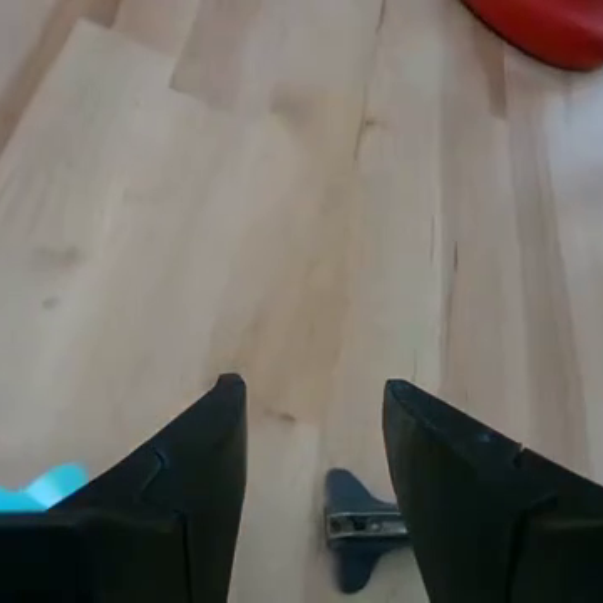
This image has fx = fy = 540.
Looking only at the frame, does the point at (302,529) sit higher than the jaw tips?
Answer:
No.
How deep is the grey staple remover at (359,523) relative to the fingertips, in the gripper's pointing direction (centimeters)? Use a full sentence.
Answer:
Projected onto the approach axis, the distance from the fingertips to the grey staple remover at (359,523) comes to 6.0 centimeters.
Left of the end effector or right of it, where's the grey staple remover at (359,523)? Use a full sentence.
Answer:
Relative to the end effector, the grey staple remover at (359,523) falls on the right.
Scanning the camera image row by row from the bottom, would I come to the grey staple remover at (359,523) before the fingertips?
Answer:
Yes.
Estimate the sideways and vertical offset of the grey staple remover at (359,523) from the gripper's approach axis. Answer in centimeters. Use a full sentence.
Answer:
The sideways and vertical offset from the gripper's axis to the grey staple remover at (359,523) is 2.3 centimeters right and 8.4 centimeters down.
